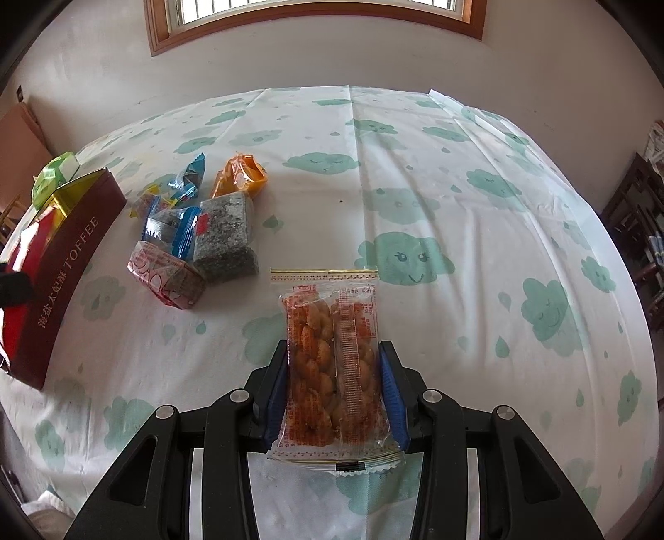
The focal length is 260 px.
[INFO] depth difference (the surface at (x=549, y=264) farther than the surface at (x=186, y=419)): 97 millimeters
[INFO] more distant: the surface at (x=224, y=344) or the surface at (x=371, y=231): the surface at (x=371, y=231)
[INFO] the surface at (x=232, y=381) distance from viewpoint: 119 millimeters
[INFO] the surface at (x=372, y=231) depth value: 176 millimeters
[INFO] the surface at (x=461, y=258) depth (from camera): 164 millimeters
